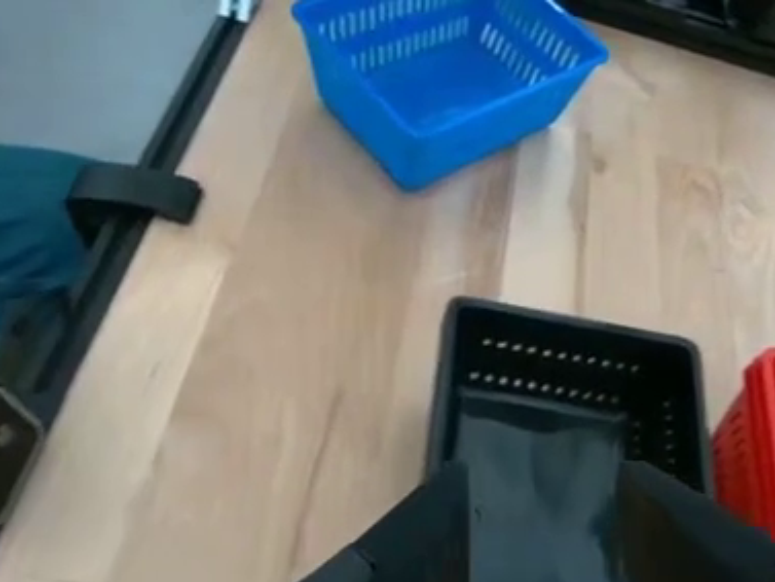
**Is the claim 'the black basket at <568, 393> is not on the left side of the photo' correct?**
yes

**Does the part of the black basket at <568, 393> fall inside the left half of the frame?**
no

